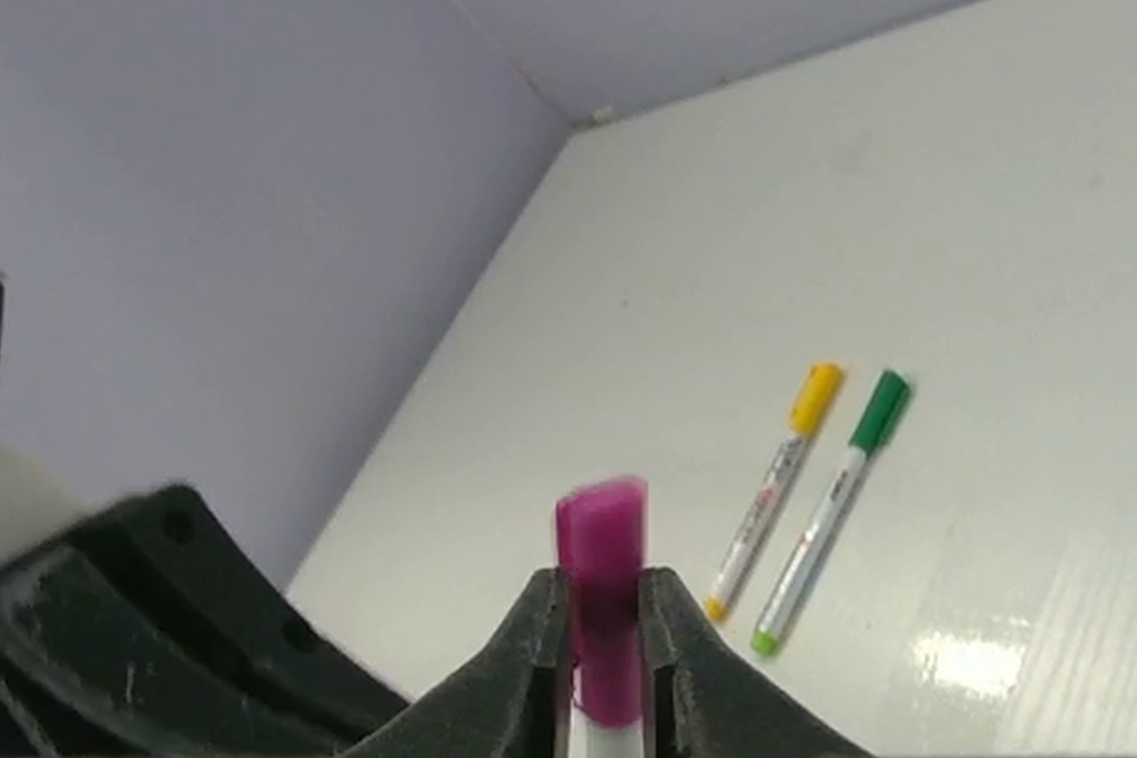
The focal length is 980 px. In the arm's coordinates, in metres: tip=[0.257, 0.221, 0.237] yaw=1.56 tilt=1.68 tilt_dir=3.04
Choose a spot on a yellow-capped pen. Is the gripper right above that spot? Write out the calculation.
Yellow-capped pen: pixel (826, 377)
Spot straight below the gripper: (605, 588)
Error right in the image: about -0.032 m (as if seen from straight overhead; perspective puts the point's pixel right of the landing spot)
Error up in the image: about 0.286 m
Image right, in the arm's axes = (cos(yaw), sin(yaw)) = (cos(1.56), sin(1.56)) = (0.011, 1.000)
Image up, in the arm's axes = (-sin(yaw), cos(yaw)) = (-1.000, 0.011)
Move = error right * image right + error up * image up = -0.032 * (0.011, 1.000) + 0.286 * (-1.000, 0.011) = (-0.286, -0.029) m
New position = tip + move = (0.257, 0.221) + (-0.286, -0.029) = (-0.029, 0.192) m
Length of the move = sqrt((-0.286)^2 + (-0.029)^2) = 0.287 m
Lined up (within 0.02 m)? 0.287 >= 0.02, so no
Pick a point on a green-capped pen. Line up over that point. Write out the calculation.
Green-capped pen: pixel (886, 402)
Spot straight below the gripper: (605, 588)
Error right in the image: about -0.009 m (as if seen from straight overhead; perspective puts the point's pixel right of the landing spot)
Error up in the image: about 0.250 m
Image right, in the arm's axes = (cos(yaw), sin(yaw)) = (cos(1.56), sin(1.56)) = (0.011, 1.000)
Image up, in the arm's axes = (-sin(yaw), cos(yaw)) = (-1.000, 0.011)
Move = error right * image right + error up * image up = -0.009 * (0.011, 1.000) + 0.250 * (-1.000, 0.011) = (-0.250, -0.006) m
New position = tip + move = (0.257, 0.221) + (-0.250, -0.006) = (0.007, 0.215) m
Length of the move = sqrt((-0.250)^2 + (-0.006)^2) = 0.250 m
Lined up to begin with (within 0.02 m)? 0.250 >= 0.02, so no
